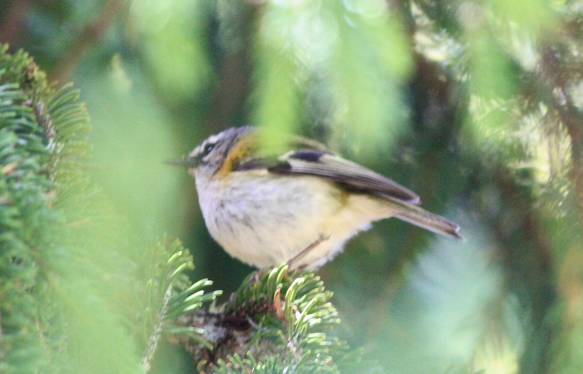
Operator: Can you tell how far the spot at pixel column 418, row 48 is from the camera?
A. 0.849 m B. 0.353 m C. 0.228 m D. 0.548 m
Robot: C
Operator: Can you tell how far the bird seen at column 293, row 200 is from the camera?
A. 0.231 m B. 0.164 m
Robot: A
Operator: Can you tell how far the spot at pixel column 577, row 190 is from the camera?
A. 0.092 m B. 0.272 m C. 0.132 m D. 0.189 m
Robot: D
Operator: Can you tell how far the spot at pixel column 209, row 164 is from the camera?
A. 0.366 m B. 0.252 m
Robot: B
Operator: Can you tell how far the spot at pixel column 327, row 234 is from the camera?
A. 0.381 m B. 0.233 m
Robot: B
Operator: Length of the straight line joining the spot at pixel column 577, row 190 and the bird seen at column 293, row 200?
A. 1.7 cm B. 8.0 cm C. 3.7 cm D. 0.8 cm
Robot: B
